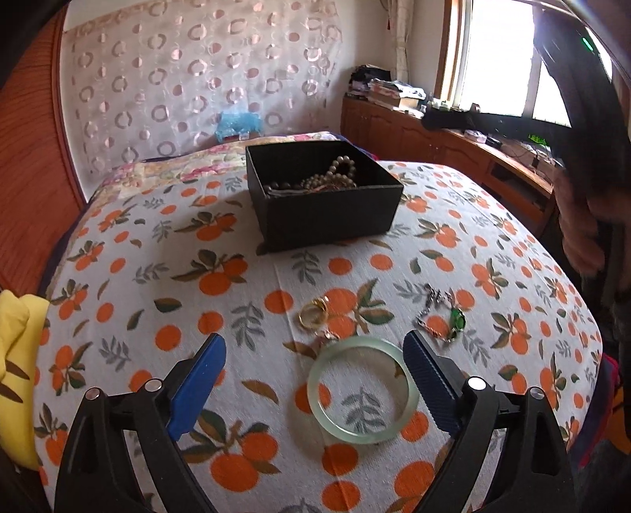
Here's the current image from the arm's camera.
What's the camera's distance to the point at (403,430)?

11.8 centimetres.

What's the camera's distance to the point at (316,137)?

133.6 centimetres.

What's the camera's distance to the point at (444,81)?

129.4 centimetres.

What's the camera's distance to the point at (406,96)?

136.1 centimetres.

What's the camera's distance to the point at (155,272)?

18.4 centimetres.

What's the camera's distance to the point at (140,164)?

99.0 centimetres.

